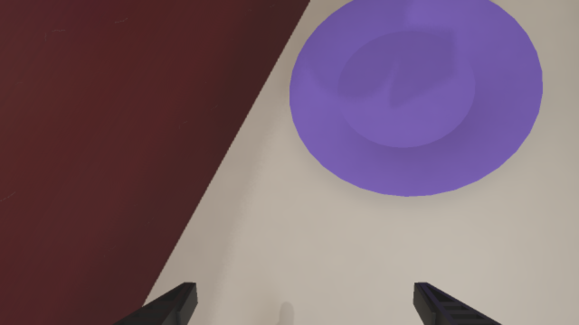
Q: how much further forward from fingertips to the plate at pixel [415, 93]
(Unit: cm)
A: 16.3 centimetres
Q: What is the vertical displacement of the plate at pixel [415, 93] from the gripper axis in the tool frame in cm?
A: up by 8.1 centimetres
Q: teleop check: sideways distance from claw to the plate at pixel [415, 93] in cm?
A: right by 9.5 centimetres
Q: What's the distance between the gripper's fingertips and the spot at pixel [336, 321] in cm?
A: 13.0 centimetres
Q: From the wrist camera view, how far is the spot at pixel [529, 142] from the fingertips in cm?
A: 21.8 centimetres
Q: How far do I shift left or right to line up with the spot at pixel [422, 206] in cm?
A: right by 9.3 centimetres
